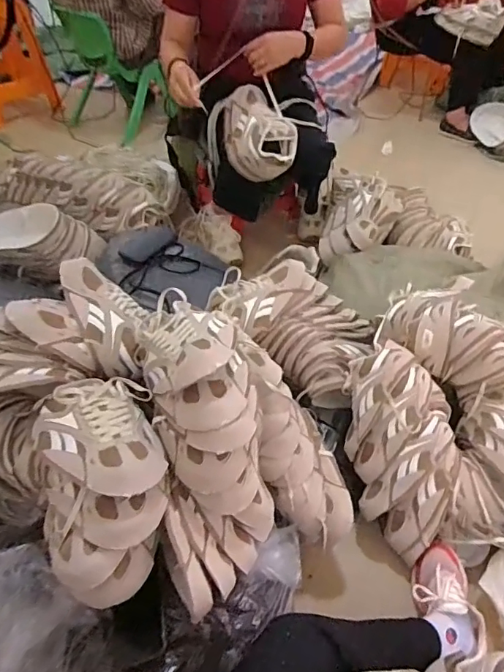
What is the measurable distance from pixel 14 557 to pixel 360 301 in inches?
34.81

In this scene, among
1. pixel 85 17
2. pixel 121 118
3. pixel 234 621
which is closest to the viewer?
pixel 234 621

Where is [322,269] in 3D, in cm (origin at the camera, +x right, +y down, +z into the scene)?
(21.2, -19.5, 149.5)

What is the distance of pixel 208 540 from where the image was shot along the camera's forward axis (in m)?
0.691

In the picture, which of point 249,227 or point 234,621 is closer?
point 234,621

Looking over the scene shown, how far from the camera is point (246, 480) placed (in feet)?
2.359

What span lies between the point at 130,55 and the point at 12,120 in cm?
58.4

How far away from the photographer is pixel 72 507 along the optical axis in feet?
2.129

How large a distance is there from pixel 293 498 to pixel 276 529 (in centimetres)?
7.1

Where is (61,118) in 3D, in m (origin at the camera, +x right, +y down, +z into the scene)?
(-0.881, -0.999, 2.456)

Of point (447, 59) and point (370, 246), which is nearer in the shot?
point (370, 246)

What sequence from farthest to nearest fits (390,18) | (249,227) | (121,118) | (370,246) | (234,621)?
(121,118), (390,18), (249,227), (370,246), (234,621)

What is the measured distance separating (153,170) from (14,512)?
1.276 meters

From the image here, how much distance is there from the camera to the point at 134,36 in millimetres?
2196

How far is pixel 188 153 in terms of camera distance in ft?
5.900

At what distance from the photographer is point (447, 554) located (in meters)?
0.869

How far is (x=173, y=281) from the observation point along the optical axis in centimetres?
130.9

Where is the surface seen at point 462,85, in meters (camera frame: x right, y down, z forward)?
(0.961, -1.135, 2.324)

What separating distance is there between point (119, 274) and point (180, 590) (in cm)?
83.2

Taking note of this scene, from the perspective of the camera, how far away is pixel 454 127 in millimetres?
2335

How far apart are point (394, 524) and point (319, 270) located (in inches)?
31.94

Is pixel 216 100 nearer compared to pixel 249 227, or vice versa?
pixel 216 100

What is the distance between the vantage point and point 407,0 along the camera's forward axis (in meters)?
2.249
